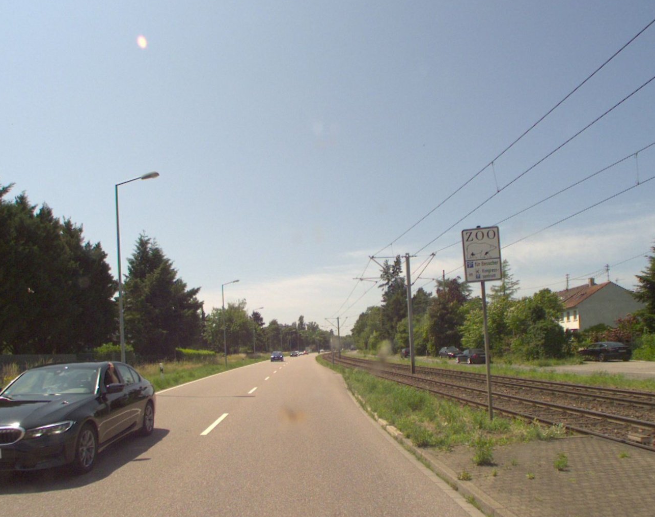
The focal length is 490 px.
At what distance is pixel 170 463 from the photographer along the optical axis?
6.48 meters

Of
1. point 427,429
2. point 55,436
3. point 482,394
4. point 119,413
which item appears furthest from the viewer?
point 482,394

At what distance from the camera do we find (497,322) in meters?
46.1

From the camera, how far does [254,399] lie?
15.5m

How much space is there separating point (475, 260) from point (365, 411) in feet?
16.6

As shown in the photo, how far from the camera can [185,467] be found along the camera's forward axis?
620 centimetres

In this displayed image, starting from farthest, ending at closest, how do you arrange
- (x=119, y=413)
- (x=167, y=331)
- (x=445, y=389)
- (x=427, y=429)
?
(x=167, y=331), (x=445, y=389), (x=427, y=429), (x=119, y=413)

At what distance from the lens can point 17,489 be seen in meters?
5.15

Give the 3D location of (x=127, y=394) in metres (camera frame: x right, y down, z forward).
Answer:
(-3.37, 2.21, 7.76)

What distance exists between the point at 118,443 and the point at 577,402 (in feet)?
39.0

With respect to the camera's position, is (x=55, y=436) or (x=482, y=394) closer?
(x=55, y=436)

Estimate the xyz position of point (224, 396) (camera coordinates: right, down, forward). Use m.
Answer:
(-3.68, 4.82, 16.74)

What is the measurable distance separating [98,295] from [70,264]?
8.82 ft

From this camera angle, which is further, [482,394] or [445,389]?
[445,389]

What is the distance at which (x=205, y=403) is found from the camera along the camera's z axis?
14.3m

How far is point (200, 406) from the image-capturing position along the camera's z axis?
13734 mm

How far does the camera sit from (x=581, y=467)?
550 centimetres

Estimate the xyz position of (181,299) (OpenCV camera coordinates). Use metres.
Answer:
(-17.74, 4.87, 58.21)

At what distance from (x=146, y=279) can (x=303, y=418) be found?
51.8 metres

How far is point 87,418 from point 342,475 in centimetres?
370

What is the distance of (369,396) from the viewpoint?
14.5 m

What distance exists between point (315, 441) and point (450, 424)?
222 cm

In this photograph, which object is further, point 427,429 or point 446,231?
point 446,231
